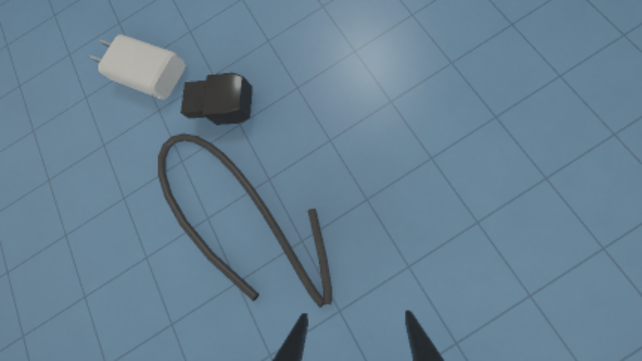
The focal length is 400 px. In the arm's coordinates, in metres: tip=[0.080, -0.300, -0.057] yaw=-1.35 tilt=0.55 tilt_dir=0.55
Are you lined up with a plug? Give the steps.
Plug: pixel (218, 99)
Where the gripper would land: (371, 313)
Gap right in the image ≈ -0.084 m
Gap up in the image ≈ 0.121 m
Image right, in the arm's axes = (cos(yaw), sin(yaw)) = (cos(-1.35), sin(-1.35)) = (0.219, -0.976)
Image up, in the arm's axes = (-sin(yaw), cos(yaw)) = (0.976, 0.219)
Move = gap right × image right + gap up × image up = -0.084 × (0.219, -0.976) + 0.121 × (0.976, 0.219) = (0.100, 0.108) m
New position = tip + move = (0.080, -0.300) + (0.100, 0.108) = (0.180, -0.192) m
Length of the move = √(0.100² + 0.108²) = 0.147 m
Lined up (within 0.02 m)? 0.147 ≥ 0.02, so no
